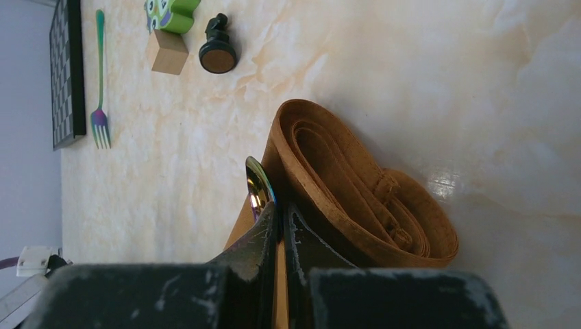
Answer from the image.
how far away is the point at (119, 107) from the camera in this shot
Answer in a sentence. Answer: The depth is 16.0 in.
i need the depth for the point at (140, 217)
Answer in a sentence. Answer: I'd say 14.2 in.
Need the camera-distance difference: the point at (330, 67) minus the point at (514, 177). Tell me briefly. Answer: Around 2.0 in deeper.
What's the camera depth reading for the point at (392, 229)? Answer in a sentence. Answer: It's 4.5 in away.
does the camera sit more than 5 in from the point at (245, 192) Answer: Yes
